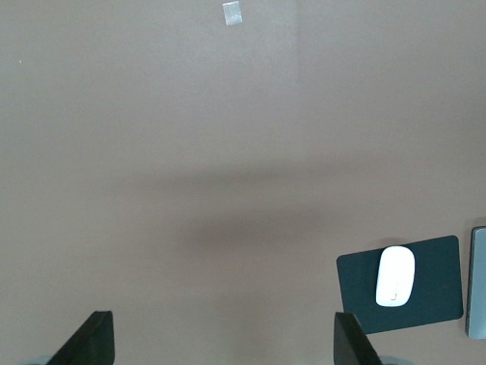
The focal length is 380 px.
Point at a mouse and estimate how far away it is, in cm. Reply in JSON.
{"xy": [395, 271], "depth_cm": 61.8}
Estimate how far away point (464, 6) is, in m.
0.53
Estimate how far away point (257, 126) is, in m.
0.58
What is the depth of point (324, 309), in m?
0.65
